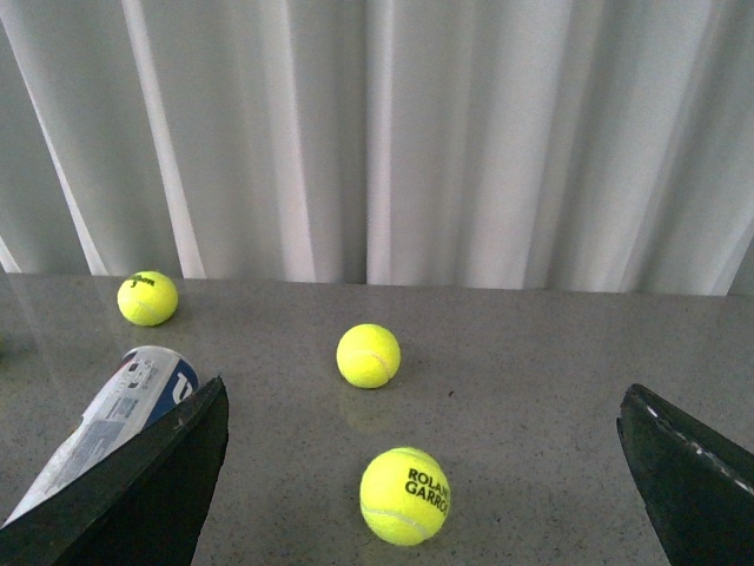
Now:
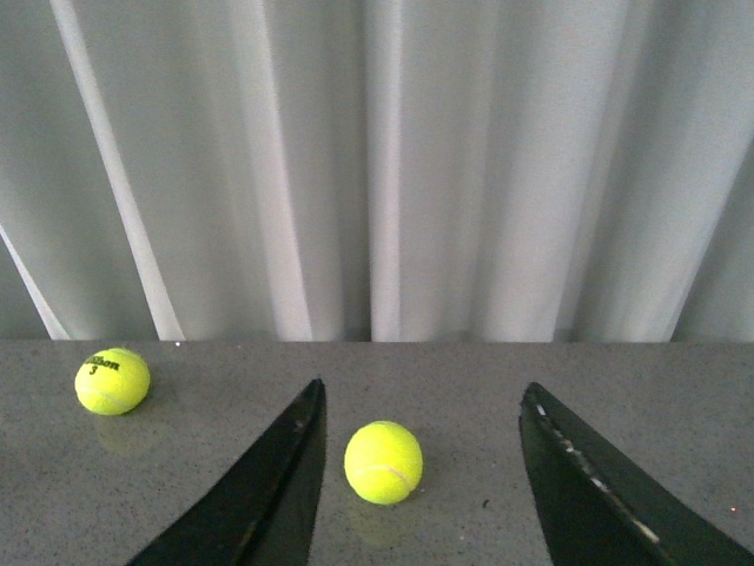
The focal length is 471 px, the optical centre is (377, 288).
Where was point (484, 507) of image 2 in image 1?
[450, 396]
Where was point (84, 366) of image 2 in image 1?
[125, 282]
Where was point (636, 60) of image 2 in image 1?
[589, 42]
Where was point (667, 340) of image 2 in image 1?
[622, 290]
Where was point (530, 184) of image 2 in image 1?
[501, 145]
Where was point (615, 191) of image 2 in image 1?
[576, 156]
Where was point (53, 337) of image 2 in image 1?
[93, 272]
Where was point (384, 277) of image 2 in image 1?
[378, 224]
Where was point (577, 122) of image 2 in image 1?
[538, 90]
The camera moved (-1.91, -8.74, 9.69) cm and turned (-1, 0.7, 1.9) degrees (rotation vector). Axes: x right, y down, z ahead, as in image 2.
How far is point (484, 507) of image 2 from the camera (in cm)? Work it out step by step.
Same point in image 1: (450, 396)
Lens distortion: small
Corrected for the turn = (450, 396) rotated by (1, -0.7, -1.9) degrees = (447, 385)
Parallax in y = 385 - 507 = -122 px
Pixels from centre = 385 - 288 = 97 px
Depth = (focal length * move down - pixels from centre * move ahead) / parallax = (471 * (-8.74) - 97 * 9.69) / (-122) = (-4116.54 - 939.93) / (-122) = -5056.47 / (-122) = 41.4 cm
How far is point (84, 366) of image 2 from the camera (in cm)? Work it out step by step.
Same point in image 1: (125, 282)
Lens distortion: small
Corrected for the turn = (125, 282) rotated by (1, -0.7, -1.9) degrees = (117, 282)
Parallax in y = 282 - 366 = -84 px
Pixels from centre = 282 - 288 = -6 px
Depth = (focal length * move down - pixels from centre * move ahead) / parallax = (471 * (-8.74) - (-6) * 9.69) / (-84) = (-4116.54 - (-58.14)) / (-84) = -4058.4 / (-84) = 48.3 cm
